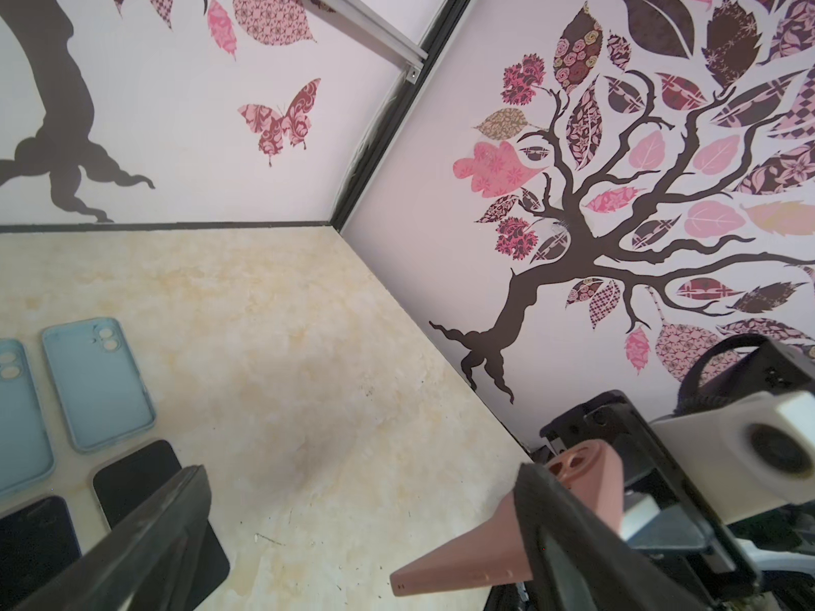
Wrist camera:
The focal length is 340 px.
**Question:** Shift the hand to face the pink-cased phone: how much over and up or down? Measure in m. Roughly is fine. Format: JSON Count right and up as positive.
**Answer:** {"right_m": 0.06, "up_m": -0.09}

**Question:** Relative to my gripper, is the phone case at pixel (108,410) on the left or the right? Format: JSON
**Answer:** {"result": "left"}

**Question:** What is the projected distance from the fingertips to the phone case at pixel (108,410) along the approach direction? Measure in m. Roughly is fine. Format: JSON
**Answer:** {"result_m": 0.22}

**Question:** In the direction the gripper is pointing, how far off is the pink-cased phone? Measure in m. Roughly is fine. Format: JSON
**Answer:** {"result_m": 0.03}

